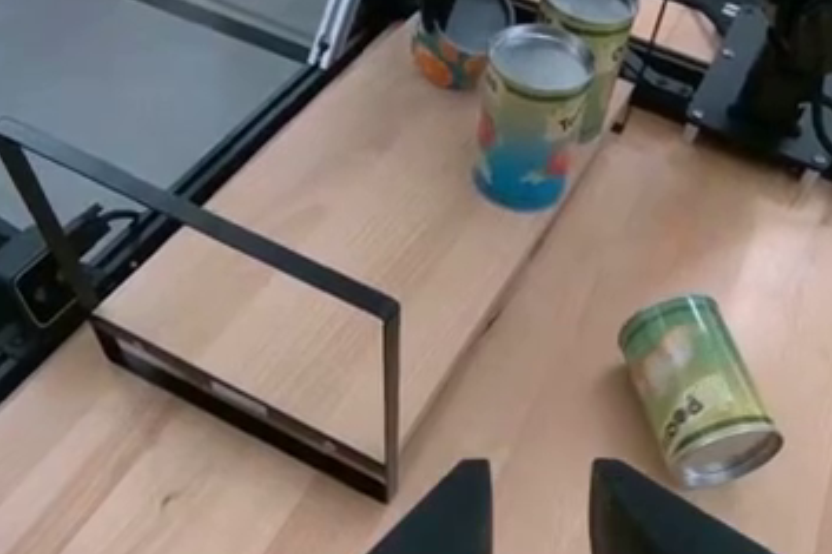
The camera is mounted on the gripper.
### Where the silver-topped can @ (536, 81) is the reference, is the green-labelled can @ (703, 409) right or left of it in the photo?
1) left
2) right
2)

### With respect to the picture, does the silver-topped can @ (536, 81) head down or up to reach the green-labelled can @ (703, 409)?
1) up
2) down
2)

